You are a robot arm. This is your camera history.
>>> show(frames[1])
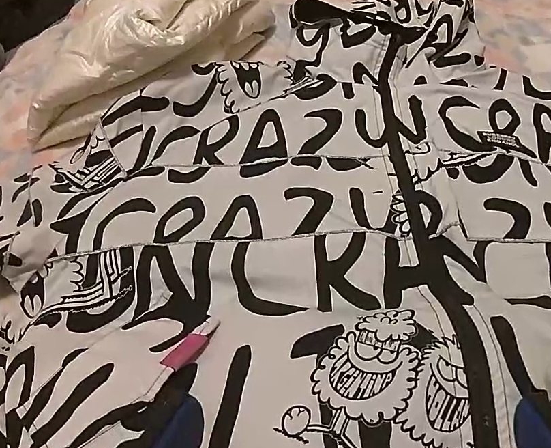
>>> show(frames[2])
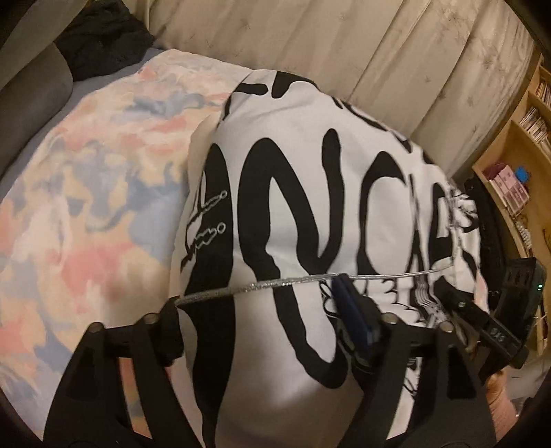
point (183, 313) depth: 2.8 in
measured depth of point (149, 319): 2.6 in
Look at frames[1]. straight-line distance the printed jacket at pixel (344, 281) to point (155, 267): 6.1 in
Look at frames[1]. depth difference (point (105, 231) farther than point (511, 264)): 3.6 in
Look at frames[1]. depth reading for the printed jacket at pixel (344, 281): 11.8 in
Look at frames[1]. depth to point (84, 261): 14.2 in
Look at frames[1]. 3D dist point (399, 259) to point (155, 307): 7.5 in
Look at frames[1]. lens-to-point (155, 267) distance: 13.2 in
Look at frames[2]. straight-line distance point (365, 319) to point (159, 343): 3.1 in
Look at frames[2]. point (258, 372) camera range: 2.3 in
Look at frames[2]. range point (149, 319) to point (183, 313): 0.6 in
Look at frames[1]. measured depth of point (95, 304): 12.8 in
